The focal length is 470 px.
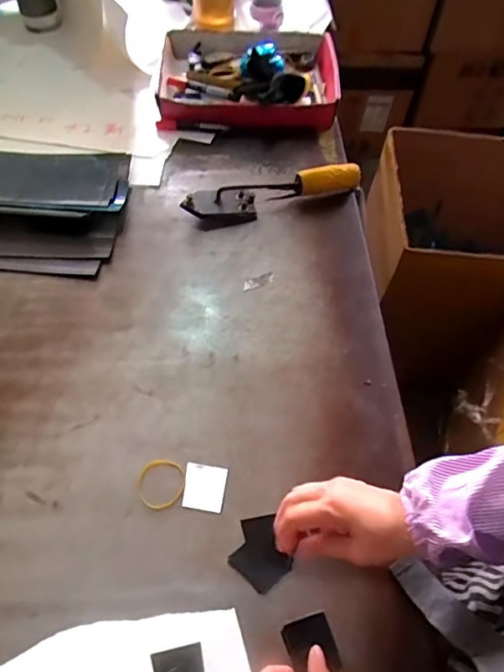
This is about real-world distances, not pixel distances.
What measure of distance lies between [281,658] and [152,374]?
1.033ft

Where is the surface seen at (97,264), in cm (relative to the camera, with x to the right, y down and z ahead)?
(-20.9, -9.7, 64.2)

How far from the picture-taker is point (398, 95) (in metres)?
1.84

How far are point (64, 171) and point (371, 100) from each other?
1.46m

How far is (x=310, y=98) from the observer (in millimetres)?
842

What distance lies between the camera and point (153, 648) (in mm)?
421

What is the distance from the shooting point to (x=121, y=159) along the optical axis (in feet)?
2.40

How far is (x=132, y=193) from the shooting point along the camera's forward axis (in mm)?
715

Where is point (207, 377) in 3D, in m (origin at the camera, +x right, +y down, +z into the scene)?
(-0.053, 0.049, 0.564)

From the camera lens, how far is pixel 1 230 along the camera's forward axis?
2.169 feet

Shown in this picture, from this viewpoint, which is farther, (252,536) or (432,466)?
(252,536)

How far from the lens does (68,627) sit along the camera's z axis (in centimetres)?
42.8

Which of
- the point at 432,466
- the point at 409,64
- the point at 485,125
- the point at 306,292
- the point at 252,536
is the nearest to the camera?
the point at 432,466

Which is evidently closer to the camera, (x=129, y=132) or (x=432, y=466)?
(x=432, y=466)

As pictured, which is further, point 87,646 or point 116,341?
point 116,341

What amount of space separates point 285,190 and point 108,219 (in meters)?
0.26

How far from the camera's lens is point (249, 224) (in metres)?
0.70

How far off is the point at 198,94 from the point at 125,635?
80.5 cm

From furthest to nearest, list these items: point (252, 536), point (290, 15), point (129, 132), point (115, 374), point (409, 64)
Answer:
point (409, 64) → point (290, 15) → point (129, 132) → point (115, 374) → point (252, 536)

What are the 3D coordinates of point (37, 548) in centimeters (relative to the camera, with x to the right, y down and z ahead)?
(-20.9, 20.7, 46.2)

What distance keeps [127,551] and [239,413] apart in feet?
0.59

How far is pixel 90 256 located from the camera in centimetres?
64.7

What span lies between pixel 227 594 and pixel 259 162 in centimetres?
61.3
